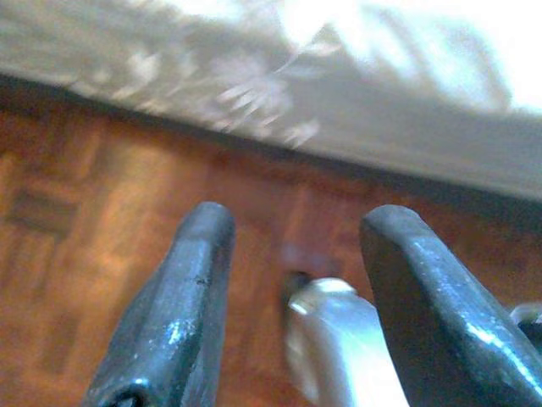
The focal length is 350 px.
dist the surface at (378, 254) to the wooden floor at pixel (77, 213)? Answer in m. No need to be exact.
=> 0.75
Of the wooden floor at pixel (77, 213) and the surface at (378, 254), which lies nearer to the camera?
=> surface at (378, 254)
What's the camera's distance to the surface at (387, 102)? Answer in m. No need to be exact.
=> 0.28
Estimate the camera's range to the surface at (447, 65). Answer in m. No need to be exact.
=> 0.26
